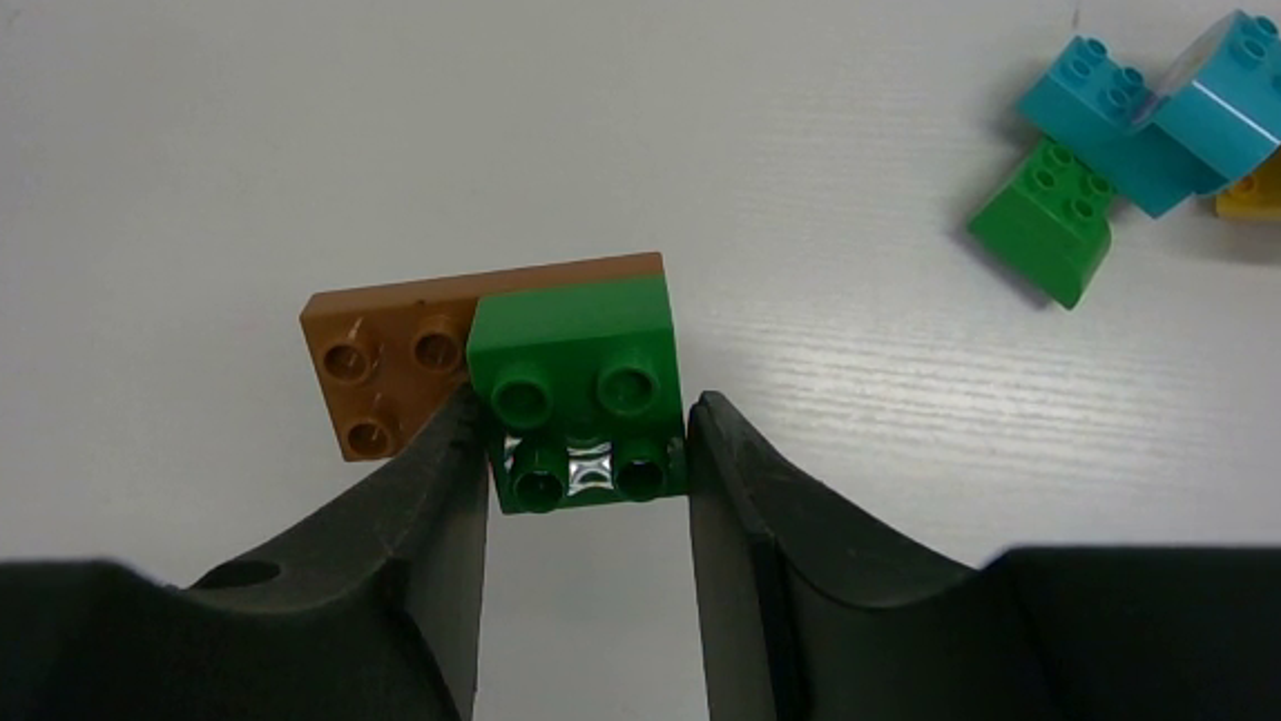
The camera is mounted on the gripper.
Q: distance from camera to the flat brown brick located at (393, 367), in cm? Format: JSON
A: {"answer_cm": 14.7}
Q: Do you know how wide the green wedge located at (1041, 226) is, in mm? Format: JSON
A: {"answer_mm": 44}
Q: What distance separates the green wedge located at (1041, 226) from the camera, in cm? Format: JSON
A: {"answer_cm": 29.8}
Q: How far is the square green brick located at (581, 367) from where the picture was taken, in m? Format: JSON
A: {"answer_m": 0.131}
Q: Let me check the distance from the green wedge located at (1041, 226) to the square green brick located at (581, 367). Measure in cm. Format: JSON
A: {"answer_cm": 22.8}
